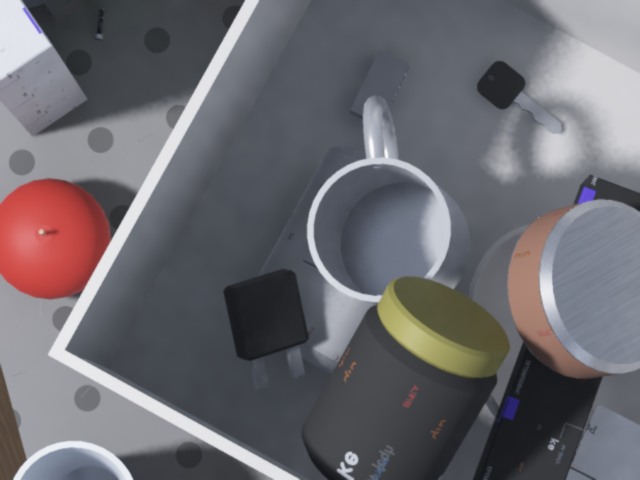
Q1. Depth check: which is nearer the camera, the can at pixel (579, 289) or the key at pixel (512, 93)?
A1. can

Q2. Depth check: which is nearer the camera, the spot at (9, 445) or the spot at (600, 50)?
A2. spot at (600, 50)

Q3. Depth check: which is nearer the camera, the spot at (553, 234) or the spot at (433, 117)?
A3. spot at (553, 234)

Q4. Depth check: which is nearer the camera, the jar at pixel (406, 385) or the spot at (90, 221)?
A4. jar at pixel (406, 385)

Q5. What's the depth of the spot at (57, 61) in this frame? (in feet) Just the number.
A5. 3.9

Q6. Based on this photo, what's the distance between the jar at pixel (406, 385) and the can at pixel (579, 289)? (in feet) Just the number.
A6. 0.3

